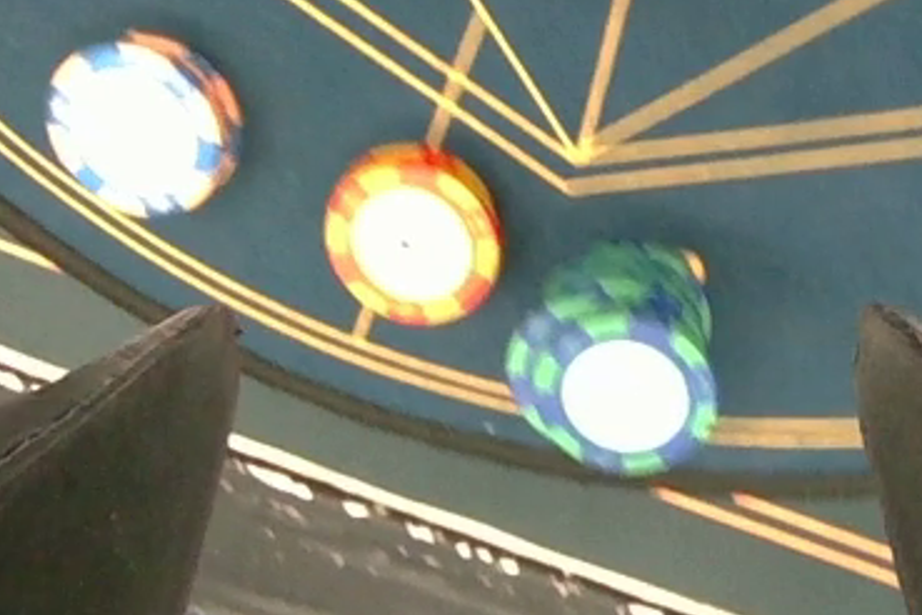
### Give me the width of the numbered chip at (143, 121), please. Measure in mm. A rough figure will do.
44 millimetres.

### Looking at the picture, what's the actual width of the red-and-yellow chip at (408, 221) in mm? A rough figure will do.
40 millimetres.

